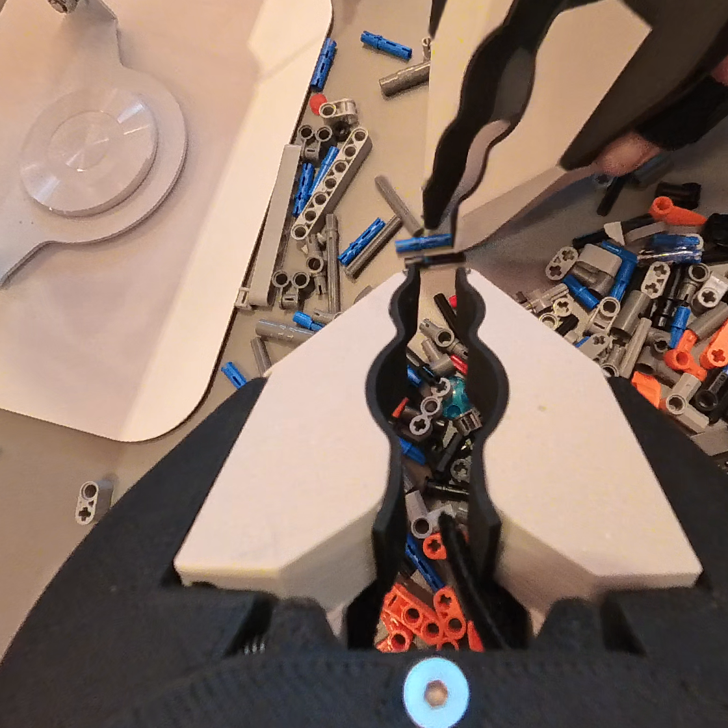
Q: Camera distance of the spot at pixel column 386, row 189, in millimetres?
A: 210
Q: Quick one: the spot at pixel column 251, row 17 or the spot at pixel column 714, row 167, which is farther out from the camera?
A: spot at pixel column 251, row 17
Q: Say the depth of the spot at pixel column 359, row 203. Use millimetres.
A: 218
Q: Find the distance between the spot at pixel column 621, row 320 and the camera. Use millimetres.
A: 173
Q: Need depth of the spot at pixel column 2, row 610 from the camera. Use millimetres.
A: 226
